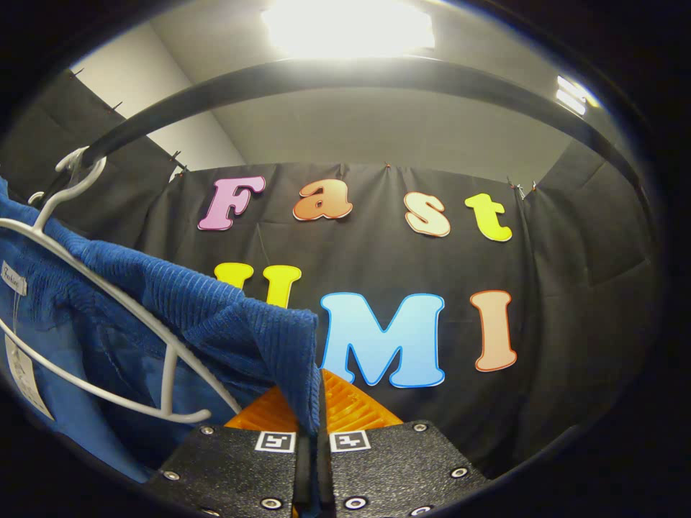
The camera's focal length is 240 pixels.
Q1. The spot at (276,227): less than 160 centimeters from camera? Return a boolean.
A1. True

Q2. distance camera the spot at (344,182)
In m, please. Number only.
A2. 0.89

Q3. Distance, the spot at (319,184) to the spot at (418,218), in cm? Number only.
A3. 41

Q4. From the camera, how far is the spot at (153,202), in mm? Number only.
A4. 804

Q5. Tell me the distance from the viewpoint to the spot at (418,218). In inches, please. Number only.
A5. 30

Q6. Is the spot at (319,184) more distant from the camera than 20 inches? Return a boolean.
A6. True

